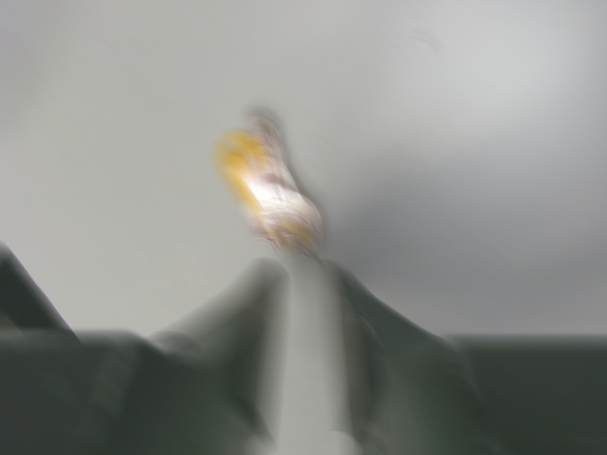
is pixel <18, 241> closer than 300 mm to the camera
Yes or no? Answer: Yes.
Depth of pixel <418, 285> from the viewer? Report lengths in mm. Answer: Somewhere near 139 mm.
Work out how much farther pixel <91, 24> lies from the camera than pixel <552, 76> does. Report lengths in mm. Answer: By about 49 mm.
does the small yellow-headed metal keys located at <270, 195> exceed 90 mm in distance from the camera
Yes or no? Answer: Yes.
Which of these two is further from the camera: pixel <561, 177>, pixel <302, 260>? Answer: Pixel <302, 260> is the farther one.
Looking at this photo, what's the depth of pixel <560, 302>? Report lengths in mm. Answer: It's 124 mm away.
